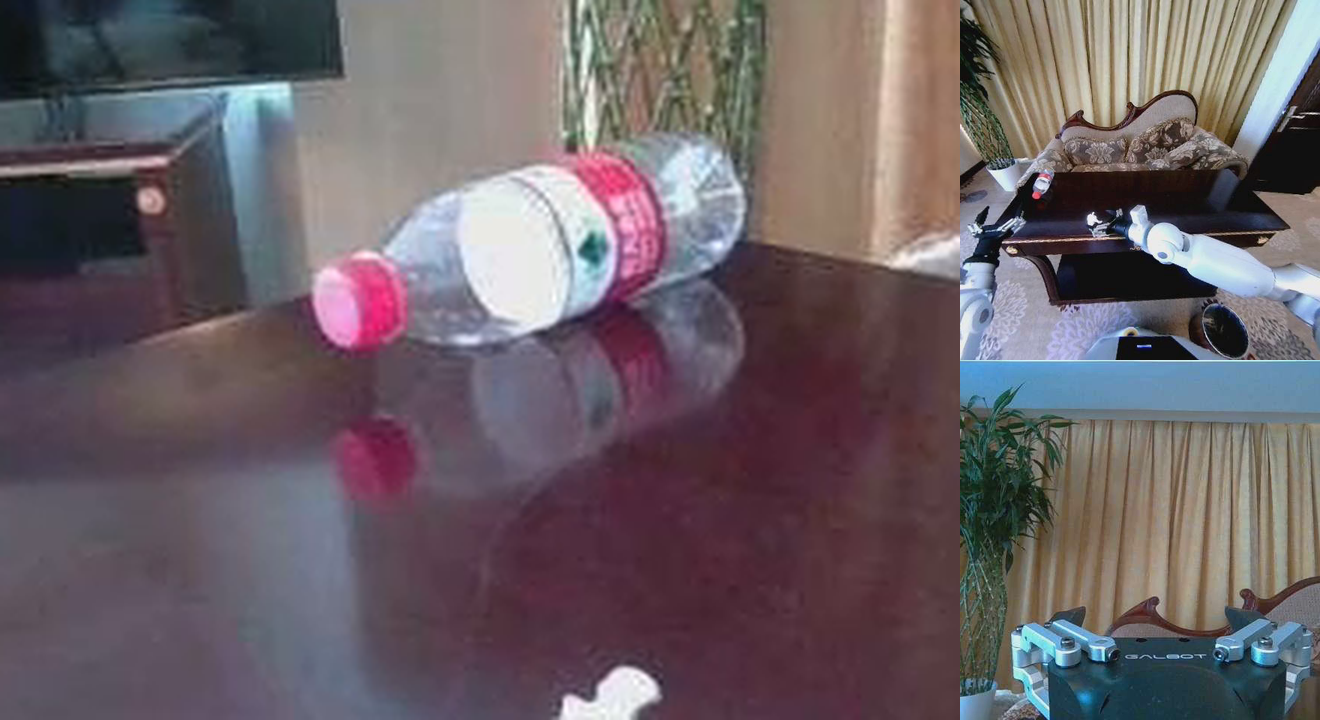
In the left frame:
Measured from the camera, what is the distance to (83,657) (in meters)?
0.35

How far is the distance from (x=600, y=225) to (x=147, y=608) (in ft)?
0.83

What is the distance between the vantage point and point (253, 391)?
53.8 centimetres

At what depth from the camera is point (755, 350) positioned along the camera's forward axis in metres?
0.54

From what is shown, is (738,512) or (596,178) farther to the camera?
(596,178)

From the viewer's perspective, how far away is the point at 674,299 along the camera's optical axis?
1.974ft

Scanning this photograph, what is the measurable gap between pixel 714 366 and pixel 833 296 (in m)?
0.10

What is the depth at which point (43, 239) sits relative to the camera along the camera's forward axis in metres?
2.34

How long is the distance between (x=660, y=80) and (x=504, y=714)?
5.997 feet

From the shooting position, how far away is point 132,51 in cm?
229.1

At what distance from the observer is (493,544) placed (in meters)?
0.39

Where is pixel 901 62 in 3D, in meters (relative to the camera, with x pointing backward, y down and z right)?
(-2.462, -0.517, 0.740)

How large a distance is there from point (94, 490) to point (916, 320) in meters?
0.32

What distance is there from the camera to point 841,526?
0.39 m

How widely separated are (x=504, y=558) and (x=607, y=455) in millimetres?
75

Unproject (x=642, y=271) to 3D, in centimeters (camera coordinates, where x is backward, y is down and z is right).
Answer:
(-57.4, -3.5, 6.7)

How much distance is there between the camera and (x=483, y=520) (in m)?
0.41

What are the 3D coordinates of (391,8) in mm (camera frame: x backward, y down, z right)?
(-2740, -670, -168)

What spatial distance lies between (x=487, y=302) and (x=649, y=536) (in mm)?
174
